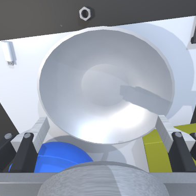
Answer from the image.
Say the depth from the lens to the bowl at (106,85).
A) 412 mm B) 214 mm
B)
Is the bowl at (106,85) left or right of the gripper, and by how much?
Right by 6 mm
